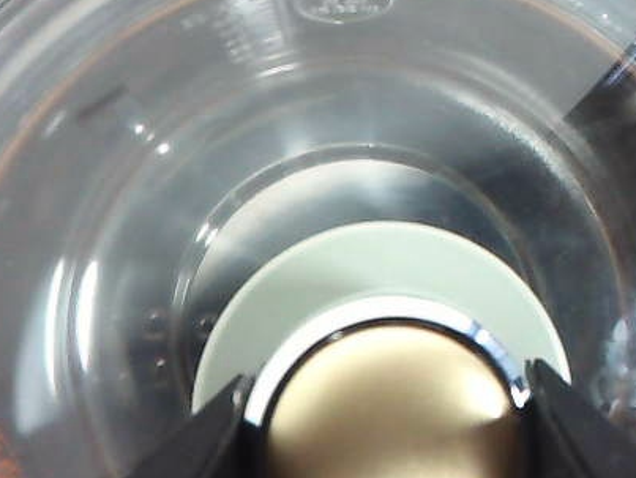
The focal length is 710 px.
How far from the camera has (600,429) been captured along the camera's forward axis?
0.317 ft

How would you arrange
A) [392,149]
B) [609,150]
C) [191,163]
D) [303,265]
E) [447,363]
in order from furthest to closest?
[392,149]
[191,163]
[609,150]
[303,265]
[447,363]

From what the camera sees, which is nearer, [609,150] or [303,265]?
[303,265]

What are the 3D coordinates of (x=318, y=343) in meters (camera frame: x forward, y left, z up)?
(0.118, 0.000, -0.017)

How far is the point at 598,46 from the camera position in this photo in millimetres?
181

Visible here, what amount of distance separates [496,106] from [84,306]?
0.504 ft

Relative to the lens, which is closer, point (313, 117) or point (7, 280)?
point (7, 280)

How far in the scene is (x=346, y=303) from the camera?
118 mm

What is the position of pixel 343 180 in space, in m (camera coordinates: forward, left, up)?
(0.283, -0.010, 0.023)

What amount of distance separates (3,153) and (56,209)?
31 mm

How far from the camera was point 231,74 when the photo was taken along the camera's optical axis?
0.222 meters

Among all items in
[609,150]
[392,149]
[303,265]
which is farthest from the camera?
[392,149]

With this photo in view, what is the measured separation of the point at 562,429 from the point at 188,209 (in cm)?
19.2

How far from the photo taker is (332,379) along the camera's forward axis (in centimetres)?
11.7

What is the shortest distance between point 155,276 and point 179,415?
52mm

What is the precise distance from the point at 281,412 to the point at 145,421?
168mm

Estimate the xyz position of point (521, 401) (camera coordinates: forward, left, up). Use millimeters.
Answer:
(109, -31, -25)

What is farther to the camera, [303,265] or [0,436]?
[0,436]

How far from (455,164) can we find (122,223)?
0.125 metres

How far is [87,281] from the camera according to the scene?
9.42 inches

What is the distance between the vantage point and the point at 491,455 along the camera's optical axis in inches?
4.43

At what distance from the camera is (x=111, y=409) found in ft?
0.840

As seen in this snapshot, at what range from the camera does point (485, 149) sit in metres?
0.270
